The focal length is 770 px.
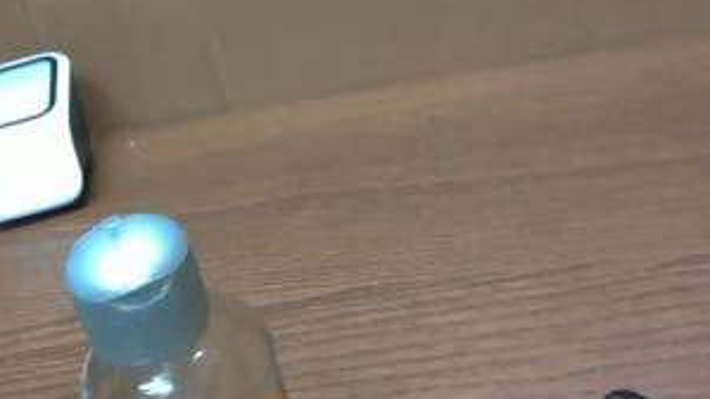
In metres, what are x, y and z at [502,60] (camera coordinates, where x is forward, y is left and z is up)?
(0.616, -0.111, 0.108)

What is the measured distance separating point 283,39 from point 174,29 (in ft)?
0.296

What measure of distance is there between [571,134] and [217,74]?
0.924 feet

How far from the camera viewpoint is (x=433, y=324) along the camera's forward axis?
15.13 inches

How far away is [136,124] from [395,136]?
0.242 metres

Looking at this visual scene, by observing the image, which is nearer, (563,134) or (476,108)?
(563,134)

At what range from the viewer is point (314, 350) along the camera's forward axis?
1.251ft

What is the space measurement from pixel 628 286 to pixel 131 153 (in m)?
0.385

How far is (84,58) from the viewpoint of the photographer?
0.625 m

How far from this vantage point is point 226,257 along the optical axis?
45.9cm

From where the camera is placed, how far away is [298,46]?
2.016 ft

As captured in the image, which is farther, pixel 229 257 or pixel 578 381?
pixel 229 257

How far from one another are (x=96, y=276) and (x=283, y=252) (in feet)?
0.936

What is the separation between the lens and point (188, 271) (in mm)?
178

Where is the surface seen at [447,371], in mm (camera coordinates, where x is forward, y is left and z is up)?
(357, -39, -75)

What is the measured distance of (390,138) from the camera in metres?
0.549

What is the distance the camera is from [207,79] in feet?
2.076

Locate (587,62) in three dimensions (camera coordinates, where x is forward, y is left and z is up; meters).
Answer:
(0.596, -0.167, 0.101)

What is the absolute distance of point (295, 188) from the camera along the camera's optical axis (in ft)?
1.687

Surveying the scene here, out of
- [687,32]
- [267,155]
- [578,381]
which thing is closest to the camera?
[578,381]

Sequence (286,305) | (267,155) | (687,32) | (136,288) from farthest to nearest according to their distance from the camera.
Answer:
1. (687,32)
2. (267,155)
3. (286,305)
4. (136,288)

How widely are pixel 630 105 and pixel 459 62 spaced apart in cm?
13.8

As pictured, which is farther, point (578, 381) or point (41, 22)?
point (41, 22)
